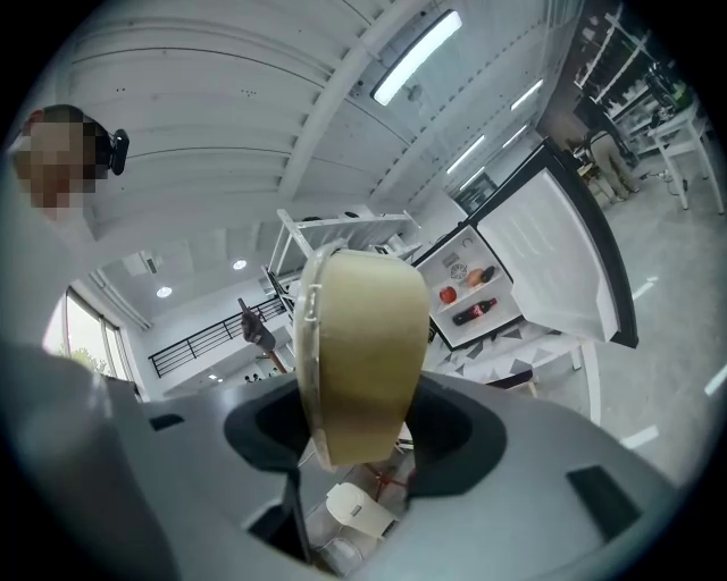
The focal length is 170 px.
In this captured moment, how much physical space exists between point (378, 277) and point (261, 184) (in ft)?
6.98

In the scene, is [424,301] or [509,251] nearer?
[424,301]

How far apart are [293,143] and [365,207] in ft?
5.14

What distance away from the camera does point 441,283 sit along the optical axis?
0.89m

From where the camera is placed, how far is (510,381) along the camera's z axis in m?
0.44

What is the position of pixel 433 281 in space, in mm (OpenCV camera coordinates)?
(389, -35, 911)

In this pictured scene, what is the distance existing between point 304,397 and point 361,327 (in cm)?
4.1

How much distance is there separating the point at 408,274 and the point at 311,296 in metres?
0.04

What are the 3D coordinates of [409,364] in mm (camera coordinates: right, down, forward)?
(19, 31, 65)

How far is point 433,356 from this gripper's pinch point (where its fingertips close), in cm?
94.1

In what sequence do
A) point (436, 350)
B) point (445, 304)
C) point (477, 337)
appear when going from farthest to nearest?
point (436, 350)
point (445, 304)
point (477, 337)

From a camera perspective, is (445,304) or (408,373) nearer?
(408,373)

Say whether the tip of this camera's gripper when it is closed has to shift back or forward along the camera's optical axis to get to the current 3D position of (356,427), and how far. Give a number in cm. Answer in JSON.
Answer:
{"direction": "back", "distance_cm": 3.7}

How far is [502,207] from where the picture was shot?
35.0cm

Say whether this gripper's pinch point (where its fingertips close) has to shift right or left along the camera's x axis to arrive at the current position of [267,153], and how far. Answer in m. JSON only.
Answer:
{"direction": "left", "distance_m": 0.900}

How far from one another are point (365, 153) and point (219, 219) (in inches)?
79.65

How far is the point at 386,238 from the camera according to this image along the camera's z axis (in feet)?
8.44

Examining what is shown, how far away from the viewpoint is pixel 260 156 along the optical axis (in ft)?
4.07

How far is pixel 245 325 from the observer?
2.813ft

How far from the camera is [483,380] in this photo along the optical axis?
20.33 inches

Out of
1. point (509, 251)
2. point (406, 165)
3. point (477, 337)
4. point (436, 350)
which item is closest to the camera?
point (509, 251)

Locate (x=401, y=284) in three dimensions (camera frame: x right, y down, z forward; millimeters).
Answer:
(16, -2, 69)

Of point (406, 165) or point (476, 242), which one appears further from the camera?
point (406, 165)

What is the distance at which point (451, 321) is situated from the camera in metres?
0.86

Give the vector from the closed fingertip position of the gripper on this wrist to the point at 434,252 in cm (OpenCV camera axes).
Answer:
(30.4, -20.2, 56.9)

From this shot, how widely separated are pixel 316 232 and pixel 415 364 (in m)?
1.21

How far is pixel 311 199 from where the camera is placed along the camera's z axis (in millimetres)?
2077
